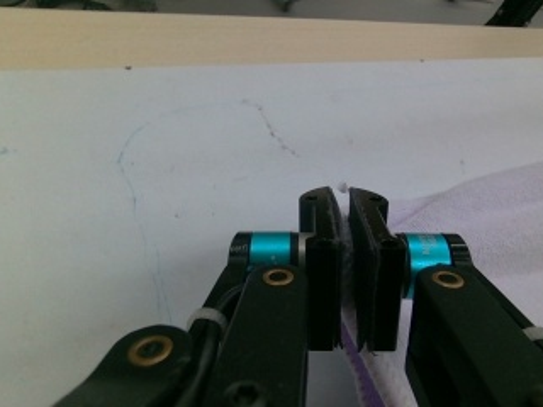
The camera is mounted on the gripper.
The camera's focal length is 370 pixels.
Depth to the spot at pixel (452, 278), please.
Options: 14 cm | 7 cm
Answer:
7 cm
What is the distance between the camera and the spot at pixel (282, 294)?
Options: 10 cm | 7 cm | 15 cm
Answer:
7 cm
How far from the camera would you say the spot at pixel (525, 226) is?
Options: 18 cm | 9 cm
Answer:
18 cm
How far is the spot at pixel (33, 267) from me, looking through this camera?
Options: 20 cm | 32 cm | 13 cm | 8 cm
Answer:
13 cm
